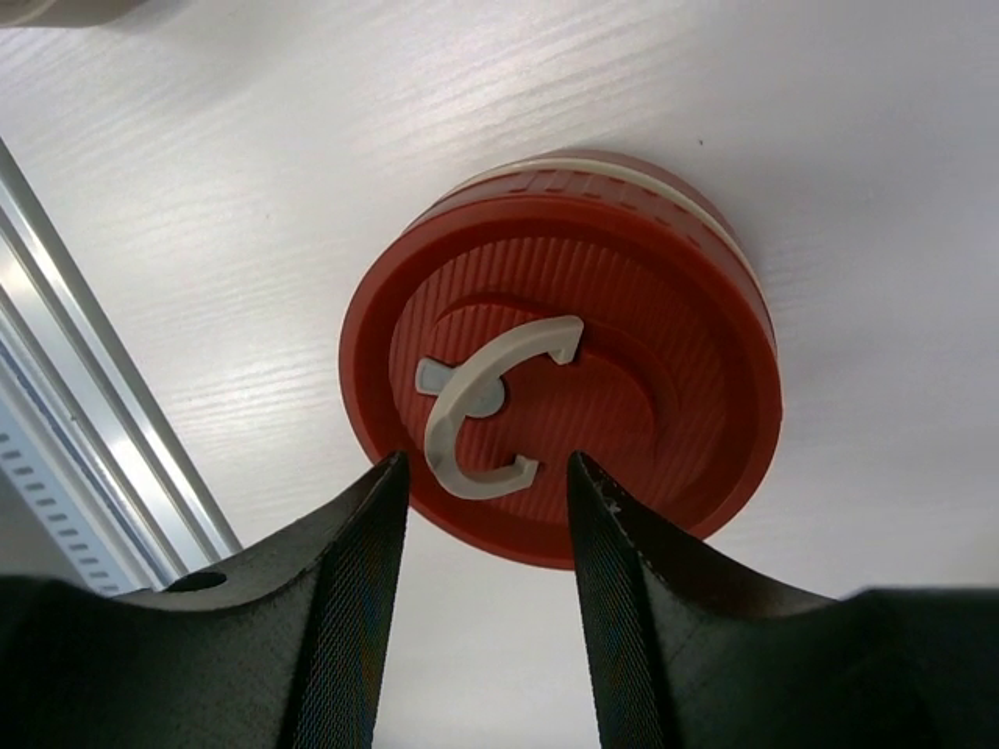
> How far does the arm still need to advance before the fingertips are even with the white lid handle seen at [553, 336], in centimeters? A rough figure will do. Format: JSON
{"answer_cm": 2}
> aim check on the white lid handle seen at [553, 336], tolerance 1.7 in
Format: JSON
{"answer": true}
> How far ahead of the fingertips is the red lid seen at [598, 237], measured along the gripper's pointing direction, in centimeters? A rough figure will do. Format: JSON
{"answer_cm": 3}
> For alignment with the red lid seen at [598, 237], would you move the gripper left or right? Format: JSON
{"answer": "right"}
